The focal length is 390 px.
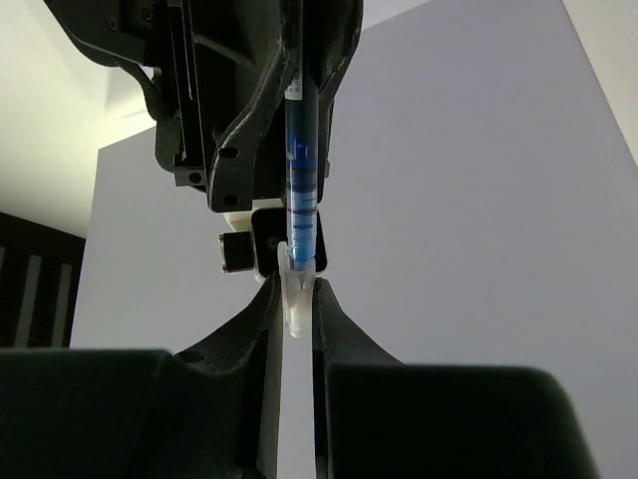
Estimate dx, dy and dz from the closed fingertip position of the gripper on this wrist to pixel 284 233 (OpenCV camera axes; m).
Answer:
(-0.013, -0.023, 0.080)

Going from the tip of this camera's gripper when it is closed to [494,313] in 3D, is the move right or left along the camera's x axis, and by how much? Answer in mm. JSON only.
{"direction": "right", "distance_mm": 283}

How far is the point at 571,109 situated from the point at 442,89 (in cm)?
22.5

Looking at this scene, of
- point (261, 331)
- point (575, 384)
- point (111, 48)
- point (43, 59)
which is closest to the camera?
point (261, 331)

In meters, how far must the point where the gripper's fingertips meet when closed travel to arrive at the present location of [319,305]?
0.039

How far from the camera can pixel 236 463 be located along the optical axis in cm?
7.1

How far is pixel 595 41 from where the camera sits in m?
0.594

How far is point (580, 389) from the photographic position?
1.753ft

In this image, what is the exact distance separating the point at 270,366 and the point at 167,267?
911 mm

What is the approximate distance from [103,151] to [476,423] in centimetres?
137.1

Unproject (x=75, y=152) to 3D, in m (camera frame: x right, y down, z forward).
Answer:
(-0.810, -0.300, 1.291)

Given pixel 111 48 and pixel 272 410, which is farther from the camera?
pixel 111 48

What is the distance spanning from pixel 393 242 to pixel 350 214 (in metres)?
0.107

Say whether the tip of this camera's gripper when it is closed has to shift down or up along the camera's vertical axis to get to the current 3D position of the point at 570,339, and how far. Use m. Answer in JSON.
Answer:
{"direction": "down", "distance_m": 0.123}

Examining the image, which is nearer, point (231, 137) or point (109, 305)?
point (231, 137)

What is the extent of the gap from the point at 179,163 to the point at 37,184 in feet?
5.301

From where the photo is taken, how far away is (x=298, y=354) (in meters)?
0.709

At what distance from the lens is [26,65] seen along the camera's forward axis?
3.214 ft

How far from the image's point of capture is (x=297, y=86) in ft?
0.355

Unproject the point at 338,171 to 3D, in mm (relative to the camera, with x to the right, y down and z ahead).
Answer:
(43, -145, 802)

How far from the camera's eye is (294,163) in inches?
4.64

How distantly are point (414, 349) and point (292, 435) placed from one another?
26.0 cm

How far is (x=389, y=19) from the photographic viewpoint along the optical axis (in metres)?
0.851

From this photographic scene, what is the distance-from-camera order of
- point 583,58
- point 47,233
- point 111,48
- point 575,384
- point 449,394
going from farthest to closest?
point 47,233
point 583,58
point 575,384
point 111,48
point 449,394

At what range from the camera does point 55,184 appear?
146.0 cm

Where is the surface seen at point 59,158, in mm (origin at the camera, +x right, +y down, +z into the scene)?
(-881, -286, 1317)

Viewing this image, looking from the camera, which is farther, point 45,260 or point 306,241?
point 45,260
